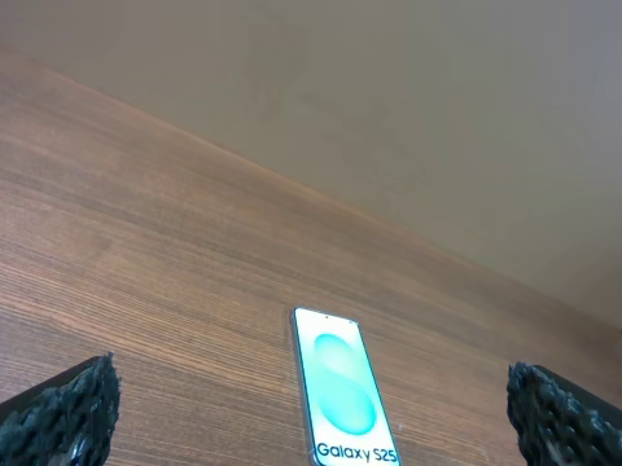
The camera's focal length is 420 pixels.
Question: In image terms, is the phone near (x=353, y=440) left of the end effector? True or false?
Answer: false

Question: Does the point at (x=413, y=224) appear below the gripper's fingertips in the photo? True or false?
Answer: false

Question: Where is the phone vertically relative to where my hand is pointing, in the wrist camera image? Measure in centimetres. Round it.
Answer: down by 19 centimetres

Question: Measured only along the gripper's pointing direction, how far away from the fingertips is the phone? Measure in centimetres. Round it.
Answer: 13 centimetres

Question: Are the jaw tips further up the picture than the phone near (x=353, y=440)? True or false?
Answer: true

